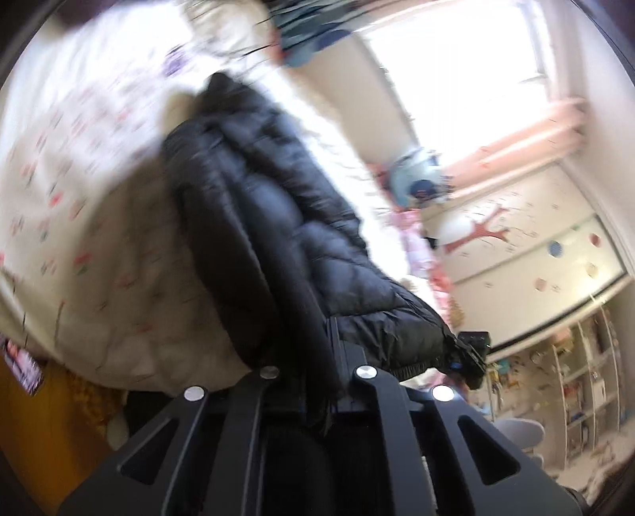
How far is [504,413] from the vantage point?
1307 millimetres

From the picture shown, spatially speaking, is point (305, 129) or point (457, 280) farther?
point (457, 280)

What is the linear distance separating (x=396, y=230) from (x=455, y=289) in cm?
81.6

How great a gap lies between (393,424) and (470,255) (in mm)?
2018

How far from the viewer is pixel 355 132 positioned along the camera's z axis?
4.249ft

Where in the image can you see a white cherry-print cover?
[79, 222]

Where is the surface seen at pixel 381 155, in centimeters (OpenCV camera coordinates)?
(41.1, -72.5, 145.0)

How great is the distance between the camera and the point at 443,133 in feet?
4.34

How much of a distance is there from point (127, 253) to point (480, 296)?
6.469ft

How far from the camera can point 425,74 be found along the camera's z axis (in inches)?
40.30

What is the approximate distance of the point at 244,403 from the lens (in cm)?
6.5

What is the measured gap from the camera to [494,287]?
1494mm

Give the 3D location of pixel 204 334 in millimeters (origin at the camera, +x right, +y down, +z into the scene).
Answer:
(-117, 70, 225)

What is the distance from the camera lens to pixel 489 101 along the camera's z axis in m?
1.08

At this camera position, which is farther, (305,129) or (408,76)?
(408,76)

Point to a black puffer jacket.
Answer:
[278,222]

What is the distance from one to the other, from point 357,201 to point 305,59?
28.92 inches

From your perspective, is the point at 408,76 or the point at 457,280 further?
the point at 457,280

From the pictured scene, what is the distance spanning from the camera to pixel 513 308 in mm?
1349
